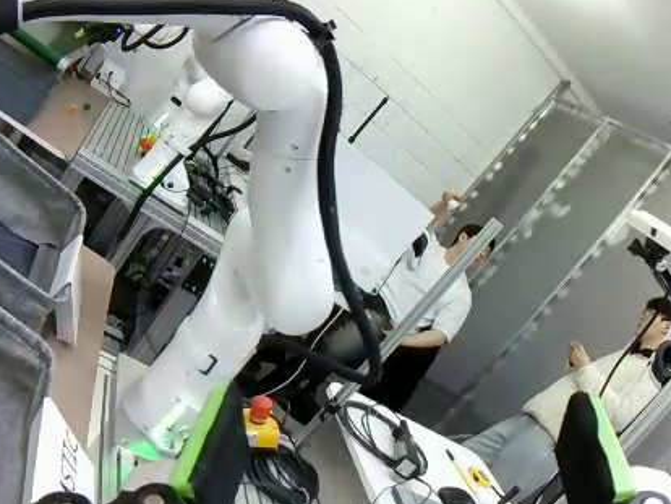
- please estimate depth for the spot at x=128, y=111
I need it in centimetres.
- 237.3 cm from the camera.
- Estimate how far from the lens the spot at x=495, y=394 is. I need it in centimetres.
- The spot at x=495, y=394 sits about 270.7 cm away.
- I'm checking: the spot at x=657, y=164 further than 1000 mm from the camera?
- yes
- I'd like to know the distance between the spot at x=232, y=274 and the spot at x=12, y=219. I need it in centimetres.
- 35.3 cm or so.
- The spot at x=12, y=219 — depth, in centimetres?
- About 79.8 cm.
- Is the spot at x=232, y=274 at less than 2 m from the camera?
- yes
